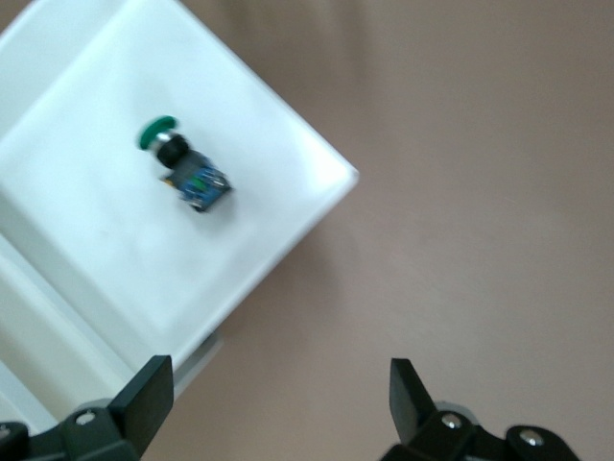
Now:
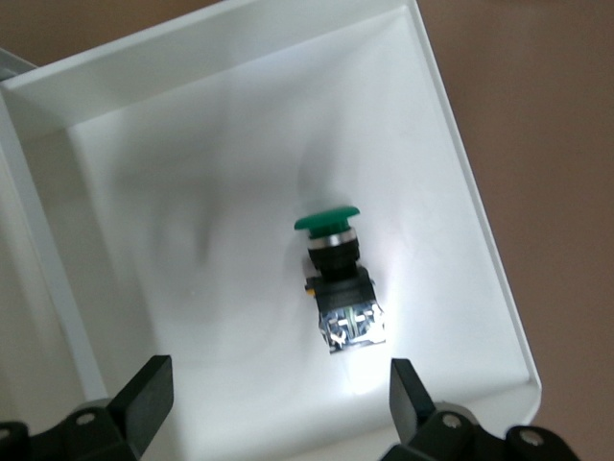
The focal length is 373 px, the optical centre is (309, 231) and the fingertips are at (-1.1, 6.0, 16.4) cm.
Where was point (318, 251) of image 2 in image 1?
[159, 153]
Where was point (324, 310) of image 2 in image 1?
[180, 187]
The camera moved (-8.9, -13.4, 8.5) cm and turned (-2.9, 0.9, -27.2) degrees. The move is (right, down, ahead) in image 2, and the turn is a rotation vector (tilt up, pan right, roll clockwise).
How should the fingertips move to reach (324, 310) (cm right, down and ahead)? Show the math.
Same point in image 1: (180, 187)
Lens distortion: small
Corrected for the turn = (180, 187) rotated by (2.9, -0.9, 27.2) degrees = (212, 112)
Shift in y = 112 - 310 = -198 px
Pixels from centre = 112 - 231 = -119 px
Depth = (focal length × move down - pixels from centre × move ahead) / shift = (373 × (-13.4) - (-119) × 8.5) / (-198) = (-4998.2 - (-1011.5)) / (-198) = -3986.7 / (-198) = 20.1 cm
Right of the camera = (x - centre x) × depth / focal length = (324 - 309) × 20.1 / 373 = 0.8 cm
Down from the camera = (y - centre y) × depth / focal length = (310 - 231) × 20.1 / 373 = 4.3 cm
From the fingertips = (right, down, depth) - fingertips = (0.8, 4.3, 20.1) - (-1.1, 6.0, 16.4) = (1.9, -1.7, 3.7) cm
If I closed now, would that point be between the fingertips? no
